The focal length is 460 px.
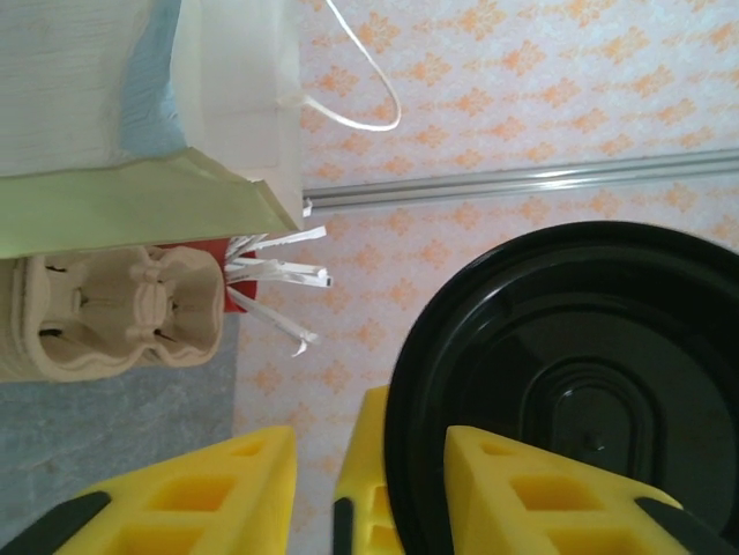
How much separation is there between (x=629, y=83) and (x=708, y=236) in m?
0.323

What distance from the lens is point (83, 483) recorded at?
414 mm

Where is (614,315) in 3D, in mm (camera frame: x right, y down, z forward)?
(57, 8, 102)

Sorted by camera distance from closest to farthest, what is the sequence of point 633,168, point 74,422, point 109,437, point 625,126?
point 74,422 → point 109,437 → point 625,126 → point 633,168

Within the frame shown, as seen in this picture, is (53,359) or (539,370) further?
(53,359)

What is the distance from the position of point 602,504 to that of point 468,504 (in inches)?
0.87

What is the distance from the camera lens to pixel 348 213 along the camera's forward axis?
883 mm

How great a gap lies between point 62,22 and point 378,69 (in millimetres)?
491

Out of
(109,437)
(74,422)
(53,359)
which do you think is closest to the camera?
(53,359)

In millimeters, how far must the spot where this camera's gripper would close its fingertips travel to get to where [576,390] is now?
50

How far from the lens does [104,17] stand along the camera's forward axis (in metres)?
0.120

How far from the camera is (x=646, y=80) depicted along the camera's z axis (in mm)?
626

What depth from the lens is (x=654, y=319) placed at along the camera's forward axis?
0.326ft

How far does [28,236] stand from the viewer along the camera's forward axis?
0.666ft

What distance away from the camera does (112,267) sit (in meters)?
0.343

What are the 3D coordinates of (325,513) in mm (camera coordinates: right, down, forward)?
(-61, 370, 710)

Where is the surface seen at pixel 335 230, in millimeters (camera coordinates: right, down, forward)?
(-55, -92, 875)

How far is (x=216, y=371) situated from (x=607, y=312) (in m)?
0.659

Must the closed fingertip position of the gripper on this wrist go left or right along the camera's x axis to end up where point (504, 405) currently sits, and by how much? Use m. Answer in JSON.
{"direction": "right", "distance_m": 0.031}

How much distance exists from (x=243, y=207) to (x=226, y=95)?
3.26 inches

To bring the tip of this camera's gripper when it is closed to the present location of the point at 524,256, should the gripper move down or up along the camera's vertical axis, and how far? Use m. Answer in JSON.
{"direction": "up", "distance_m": 0.039}

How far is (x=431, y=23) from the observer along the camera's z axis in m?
0.537

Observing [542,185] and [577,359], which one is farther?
[542,185]

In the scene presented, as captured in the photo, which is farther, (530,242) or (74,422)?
(74,422)

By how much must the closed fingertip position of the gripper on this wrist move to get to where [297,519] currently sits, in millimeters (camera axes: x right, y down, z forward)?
(-107, 347, 621)

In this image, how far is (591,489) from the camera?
0.066 metres
